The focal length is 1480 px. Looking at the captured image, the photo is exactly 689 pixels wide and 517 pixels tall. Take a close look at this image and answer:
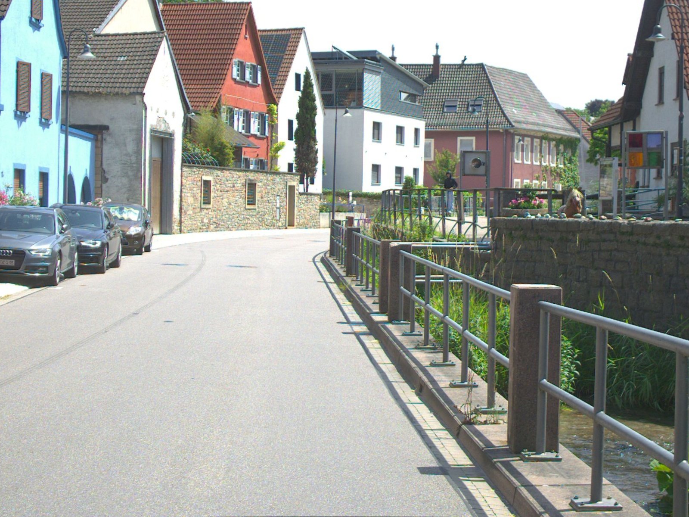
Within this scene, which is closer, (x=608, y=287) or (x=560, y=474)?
(x=560, y=474)

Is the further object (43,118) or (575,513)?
(43,118)

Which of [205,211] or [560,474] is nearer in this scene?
[560,474]

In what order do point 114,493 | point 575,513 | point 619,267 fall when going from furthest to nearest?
point 619,267, point 114,493, point 575,513

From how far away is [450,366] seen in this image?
1521 cm

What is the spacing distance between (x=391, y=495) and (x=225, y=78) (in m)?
66.3

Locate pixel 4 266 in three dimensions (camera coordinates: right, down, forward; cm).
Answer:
(-629, 14, 2715)

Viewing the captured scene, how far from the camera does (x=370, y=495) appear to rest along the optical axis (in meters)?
8.78

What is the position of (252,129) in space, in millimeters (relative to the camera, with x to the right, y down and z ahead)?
(-4714, -6578, 76000)

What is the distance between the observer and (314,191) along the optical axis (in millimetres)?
77276

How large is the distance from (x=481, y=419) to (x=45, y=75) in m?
34.7

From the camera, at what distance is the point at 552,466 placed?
30.9 feet

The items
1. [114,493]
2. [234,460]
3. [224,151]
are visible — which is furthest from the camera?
[224,151]

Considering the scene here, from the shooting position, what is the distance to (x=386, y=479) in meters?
9.32

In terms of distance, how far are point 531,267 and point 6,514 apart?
13.5 meters

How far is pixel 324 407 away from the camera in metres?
12.8

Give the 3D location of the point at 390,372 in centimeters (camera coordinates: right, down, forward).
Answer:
(50, 122, 1597)

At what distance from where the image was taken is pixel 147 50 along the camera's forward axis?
5884cm

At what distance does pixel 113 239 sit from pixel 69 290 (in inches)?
231

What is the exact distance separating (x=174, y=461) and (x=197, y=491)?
113 cm

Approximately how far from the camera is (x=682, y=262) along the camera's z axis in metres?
17.6

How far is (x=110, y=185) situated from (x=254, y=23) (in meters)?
21.3

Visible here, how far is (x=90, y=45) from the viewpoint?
196 ft
